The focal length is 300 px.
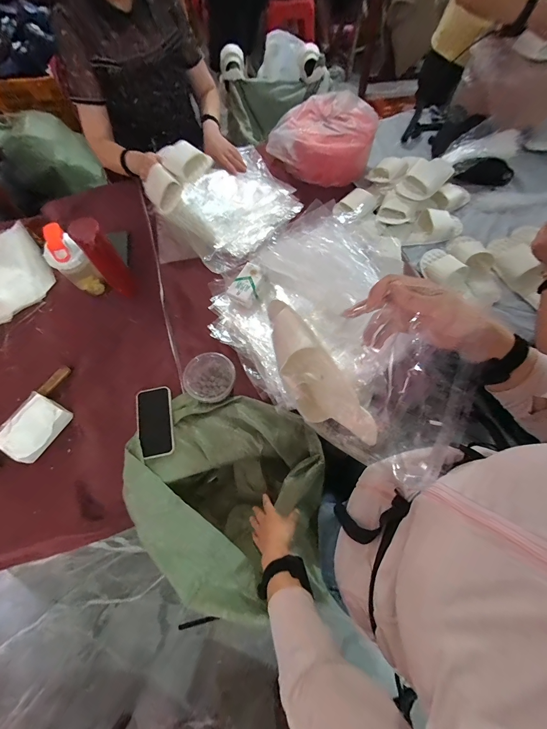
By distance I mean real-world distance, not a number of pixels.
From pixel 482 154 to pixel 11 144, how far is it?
190.4cm

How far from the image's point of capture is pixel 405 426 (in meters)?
0.42

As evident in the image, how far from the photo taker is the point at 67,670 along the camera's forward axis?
3.422ft

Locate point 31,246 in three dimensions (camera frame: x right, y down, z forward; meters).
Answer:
(-0.704, -0.342, 0.869)

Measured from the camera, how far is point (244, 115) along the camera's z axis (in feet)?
3.94

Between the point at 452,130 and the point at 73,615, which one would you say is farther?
the point at 73,615

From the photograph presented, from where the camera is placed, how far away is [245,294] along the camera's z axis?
2.479ft

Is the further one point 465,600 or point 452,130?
point 452,130

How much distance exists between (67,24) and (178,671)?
1.90 metres

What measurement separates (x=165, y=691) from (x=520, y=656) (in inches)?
52.12

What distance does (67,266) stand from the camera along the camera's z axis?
684 mm

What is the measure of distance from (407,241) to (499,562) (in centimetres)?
86.1

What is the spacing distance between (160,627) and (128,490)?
0.80 metres

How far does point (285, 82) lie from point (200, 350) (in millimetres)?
1214

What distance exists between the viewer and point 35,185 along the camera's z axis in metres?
1.27

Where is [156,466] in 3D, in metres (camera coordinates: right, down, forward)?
(-0.259, 0.226, 0.662)

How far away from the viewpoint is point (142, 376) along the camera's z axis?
0.74m

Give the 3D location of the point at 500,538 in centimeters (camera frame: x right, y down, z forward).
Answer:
(16.5, 12.6, 21.7)

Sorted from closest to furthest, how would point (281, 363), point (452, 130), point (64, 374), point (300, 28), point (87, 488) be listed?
point (281, 363) → point (87, 488) → point (64, 374) → point (452, 130) → point (300, 28)

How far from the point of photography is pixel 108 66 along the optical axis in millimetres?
795

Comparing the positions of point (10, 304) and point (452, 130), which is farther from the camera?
point (452, 130)

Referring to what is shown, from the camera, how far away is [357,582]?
0.38 metres

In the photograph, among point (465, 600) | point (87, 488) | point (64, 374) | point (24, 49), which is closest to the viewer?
point (465, 600)
